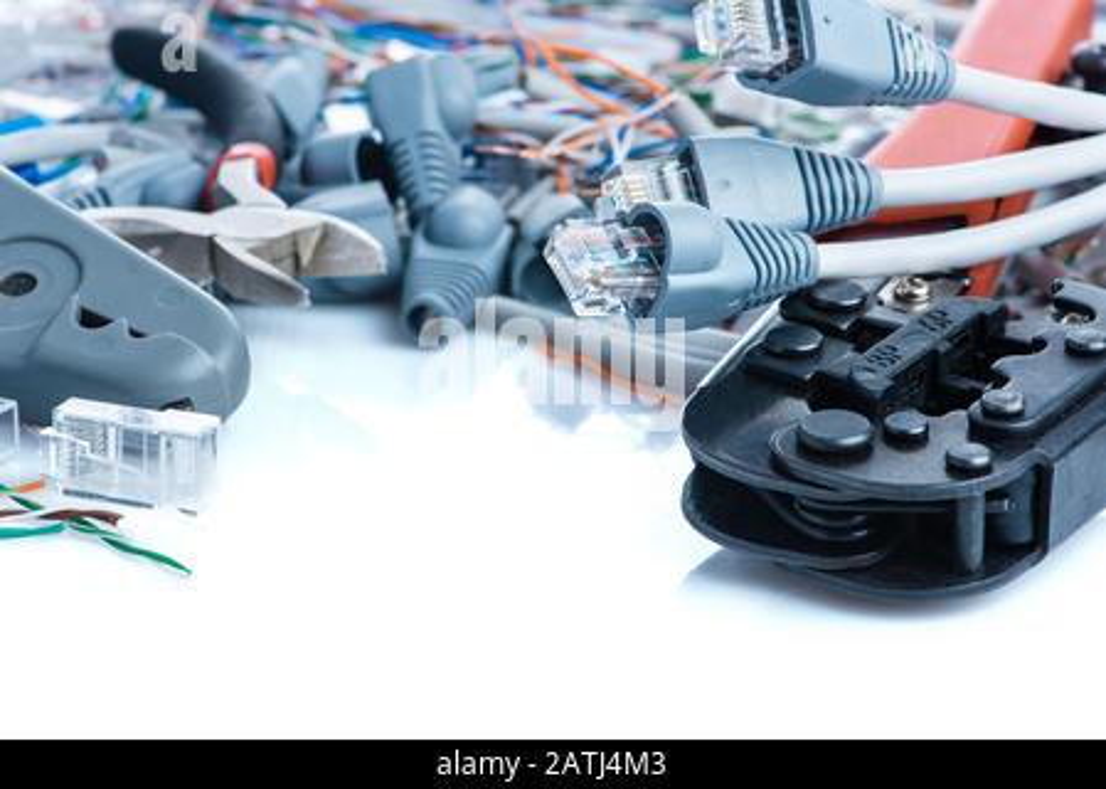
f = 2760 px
How long do you think the clear rj45 plug at (131,454) is (cm)?
=> Roughly 2.1 centimetres.
Checking: how far is the clear rj45 plug at (131,454) from my camera right now (cm)?
=> Maybe 34.8 centimetres.
Hey, how wide's the metal plier jaw at (250,240) (cm)?
=> It's about 1.9 centimetres across.
will need to grip the clear rj45 plug at (131,454), how wide is it
(in cm)
=> About 1.2 centimetres across.
Please, the length of the metal plier jaw at (250,240) (cm)?
=> Around 4.3 centimetres, longest side.
